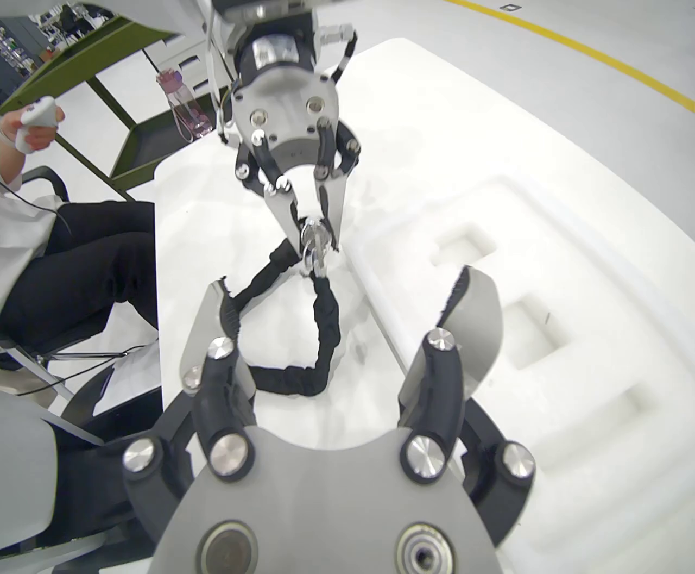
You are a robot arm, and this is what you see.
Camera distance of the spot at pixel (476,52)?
I'd say 57.3 in.

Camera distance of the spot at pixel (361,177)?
I'd say 14.4 in.

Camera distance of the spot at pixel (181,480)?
I'd say 2.7 in.

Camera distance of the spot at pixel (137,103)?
I'd say 86.4 in.

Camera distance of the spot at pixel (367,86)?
I'd say 17.8 in.

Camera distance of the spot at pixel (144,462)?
I'd say 2.6 in.

